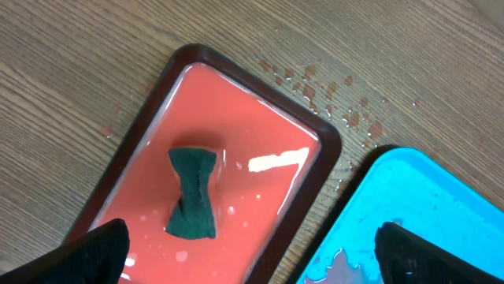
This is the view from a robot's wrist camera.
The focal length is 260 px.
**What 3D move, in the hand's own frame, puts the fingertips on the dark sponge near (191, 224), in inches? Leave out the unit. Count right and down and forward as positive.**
[-2.3, 4.2, 4.6]

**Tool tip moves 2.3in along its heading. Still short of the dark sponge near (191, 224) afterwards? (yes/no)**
yes

